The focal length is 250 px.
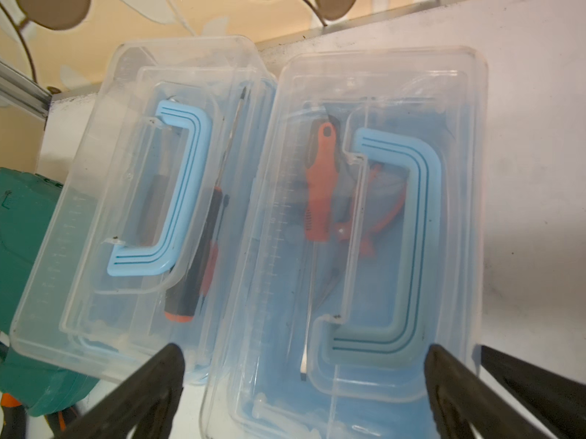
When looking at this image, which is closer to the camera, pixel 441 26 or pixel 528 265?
pixel 528 265

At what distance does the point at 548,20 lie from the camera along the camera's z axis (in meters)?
0.272

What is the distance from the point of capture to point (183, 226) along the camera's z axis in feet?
0.542

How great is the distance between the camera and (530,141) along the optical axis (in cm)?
24.7

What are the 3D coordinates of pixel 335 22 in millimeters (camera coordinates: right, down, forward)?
(63, -268, 352)

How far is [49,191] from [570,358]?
0.561 metres

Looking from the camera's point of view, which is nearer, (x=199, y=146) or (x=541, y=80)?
(x=199, y=146)

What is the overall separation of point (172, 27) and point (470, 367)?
48.9 cm

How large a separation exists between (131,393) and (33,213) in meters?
0.334

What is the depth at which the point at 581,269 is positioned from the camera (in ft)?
0.698

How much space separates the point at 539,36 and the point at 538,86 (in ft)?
0.211

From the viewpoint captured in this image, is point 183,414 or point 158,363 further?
point 183,414

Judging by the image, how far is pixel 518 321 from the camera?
0.216 metres

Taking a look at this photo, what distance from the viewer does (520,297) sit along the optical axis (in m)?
0.219

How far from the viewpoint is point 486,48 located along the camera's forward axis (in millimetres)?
282

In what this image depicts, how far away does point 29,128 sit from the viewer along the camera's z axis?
44.3 cm

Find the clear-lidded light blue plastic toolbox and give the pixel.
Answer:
(452, 160)

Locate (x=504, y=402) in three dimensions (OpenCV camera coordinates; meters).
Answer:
(0.058, 0.047, 0.065)
